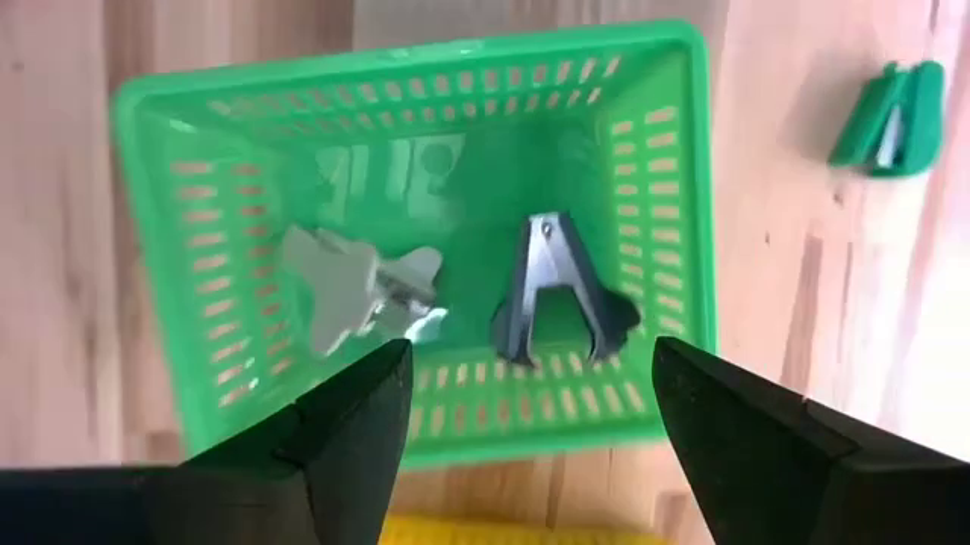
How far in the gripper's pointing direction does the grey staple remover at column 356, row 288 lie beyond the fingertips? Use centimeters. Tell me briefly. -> 3.7 cm.
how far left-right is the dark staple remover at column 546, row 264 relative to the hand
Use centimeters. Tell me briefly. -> 0.9 cm to the right or so.
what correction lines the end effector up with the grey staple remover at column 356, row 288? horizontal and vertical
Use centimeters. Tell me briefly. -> The move is 5.0 cm to the left and 0.2 cm up.
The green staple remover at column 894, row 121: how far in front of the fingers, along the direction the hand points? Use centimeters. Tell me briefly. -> 8.4 cm in the pointing direction.
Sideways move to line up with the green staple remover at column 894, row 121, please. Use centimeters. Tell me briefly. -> Roughly 13.1 cm to the right for the green staple remover at column 894, row 121.
